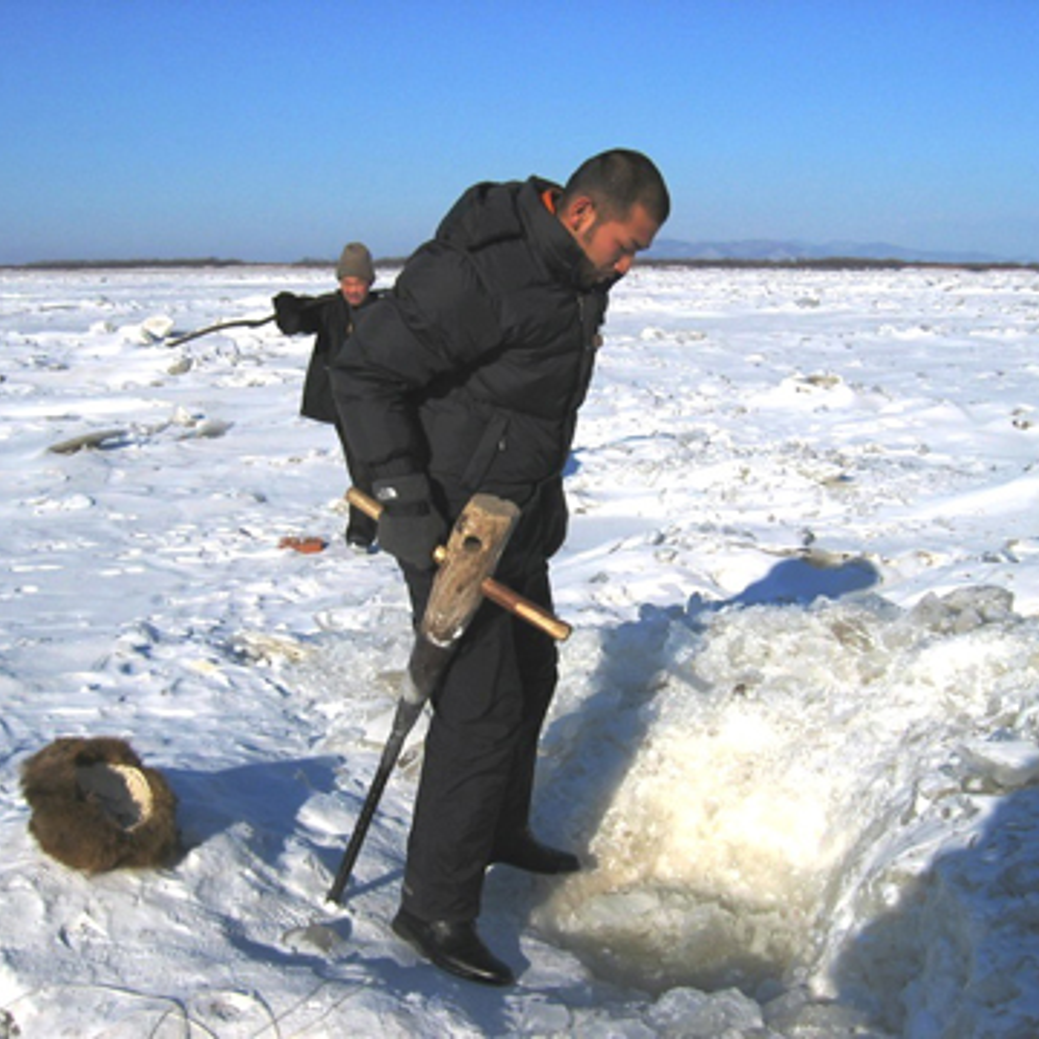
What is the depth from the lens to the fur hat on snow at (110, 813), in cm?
255.3
